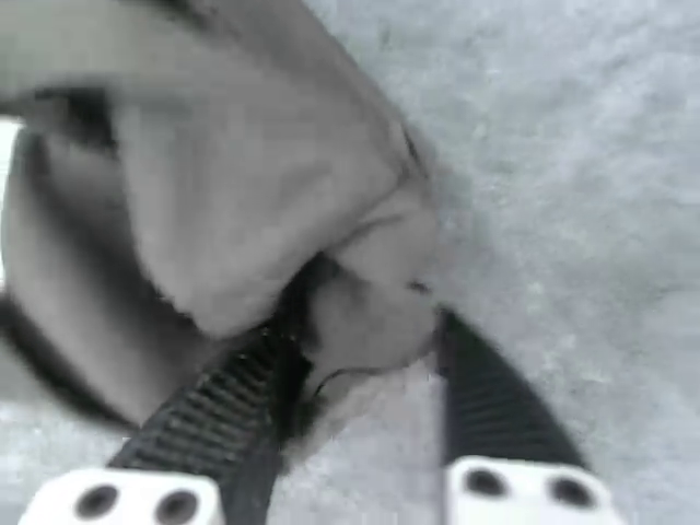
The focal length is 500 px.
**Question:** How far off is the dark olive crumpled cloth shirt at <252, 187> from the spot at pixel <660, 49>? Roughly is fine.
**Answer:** About 3 inches.

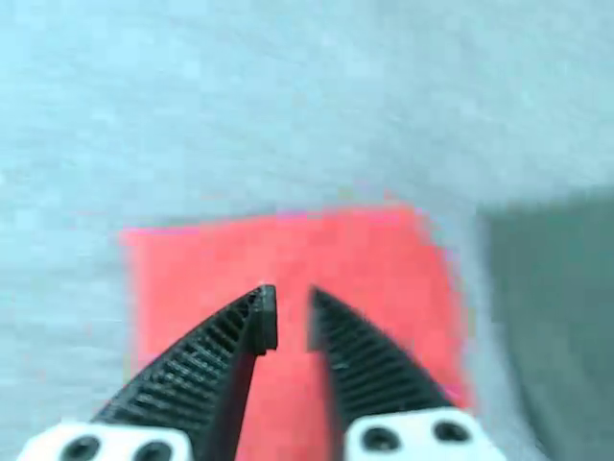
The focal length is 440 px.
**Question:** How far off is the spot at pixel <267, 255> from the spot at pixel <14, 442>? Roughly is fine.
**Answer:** About 6 inches.

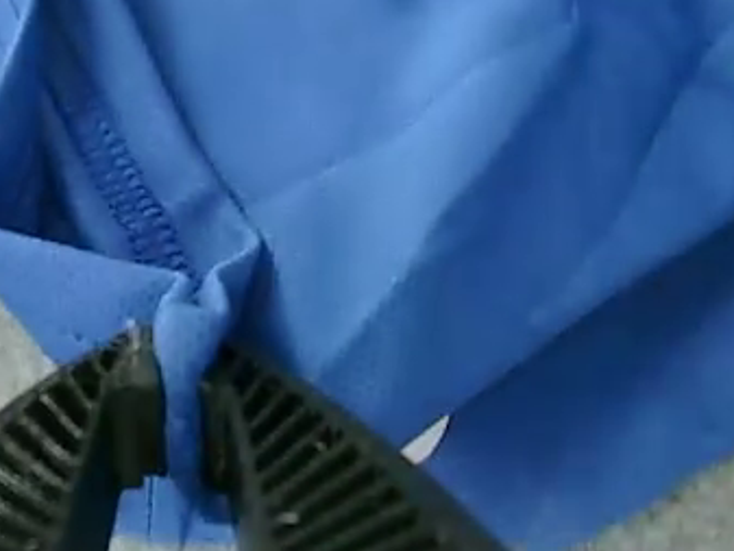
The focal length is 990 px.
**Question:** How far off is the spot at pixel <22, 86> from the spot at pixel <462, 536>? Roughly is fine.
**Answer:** About 4 inches.

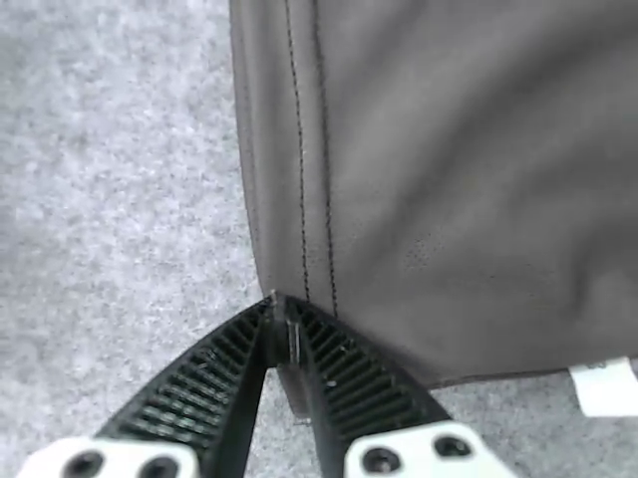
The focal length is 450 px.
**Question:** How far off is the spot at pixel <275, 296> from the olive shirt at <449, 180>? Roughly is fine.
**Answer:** About 2 inches.

